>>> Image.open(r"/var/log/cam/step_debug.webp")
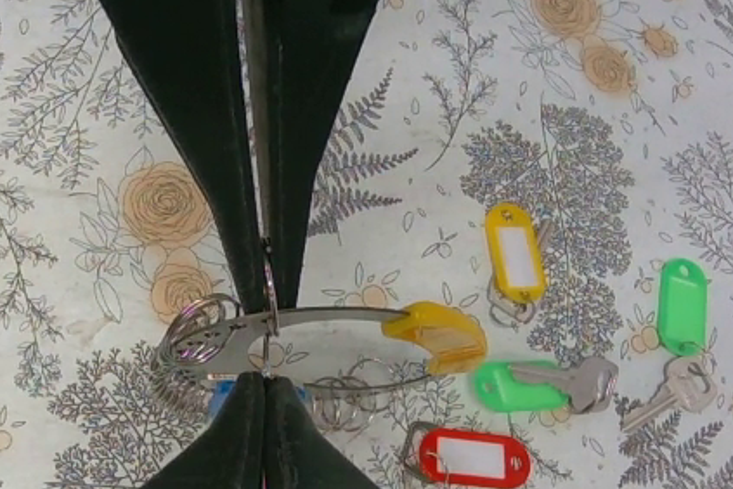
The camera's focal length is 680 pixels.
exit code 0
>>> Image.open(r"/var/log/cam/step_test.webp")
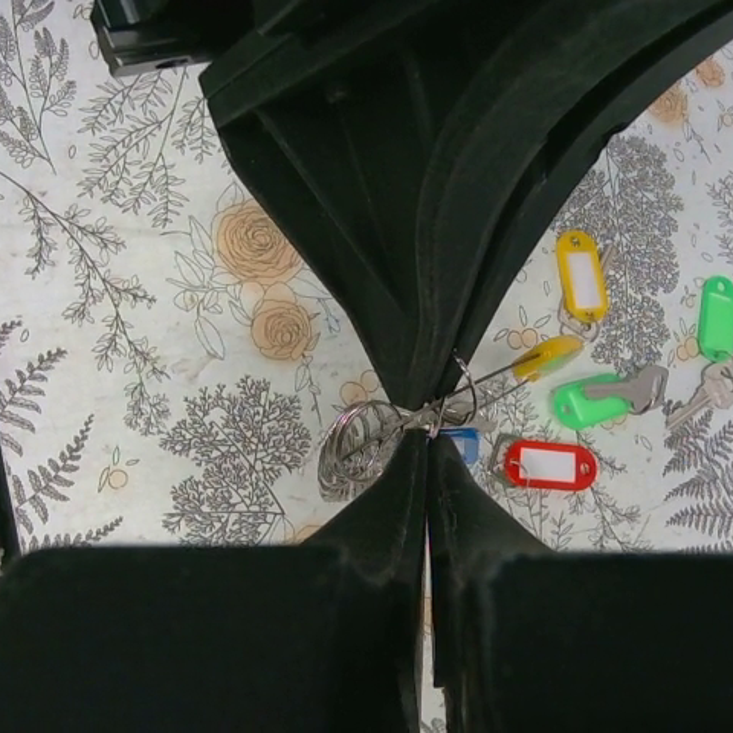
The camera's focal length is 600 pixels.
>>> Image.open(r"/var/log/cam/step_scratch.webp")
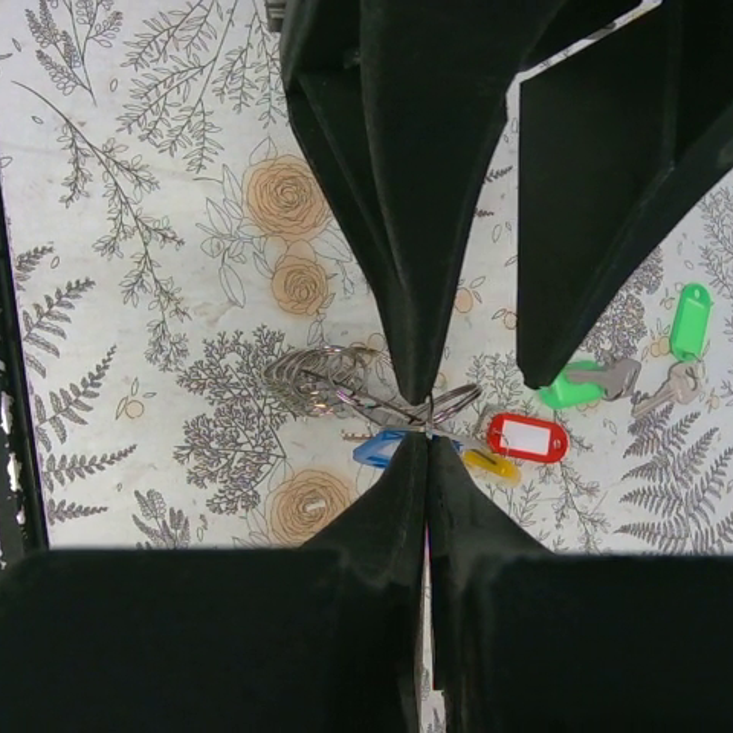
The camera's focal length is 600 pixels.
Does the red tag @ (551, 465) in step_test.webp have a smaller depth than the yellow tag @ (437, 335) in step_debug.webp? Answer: No
